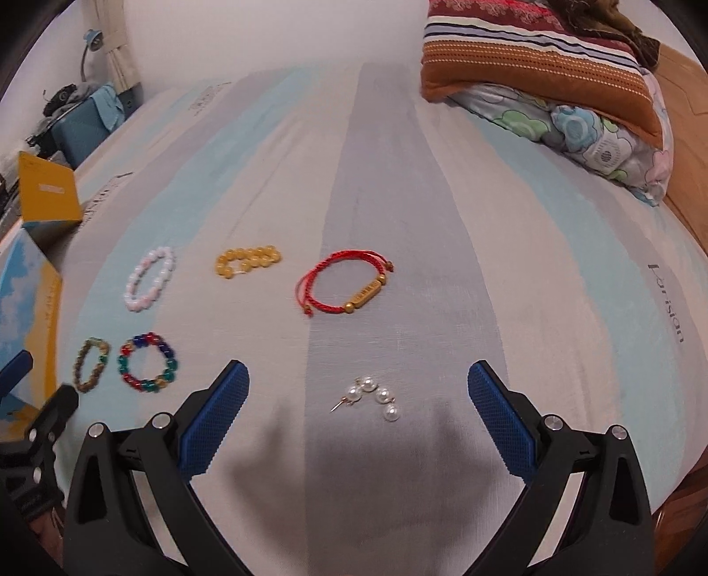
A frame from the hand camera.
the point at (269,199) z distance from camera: 29.3 cm
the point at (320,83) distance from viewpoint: 63.3 cm
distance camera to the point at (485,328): 19.9 cm
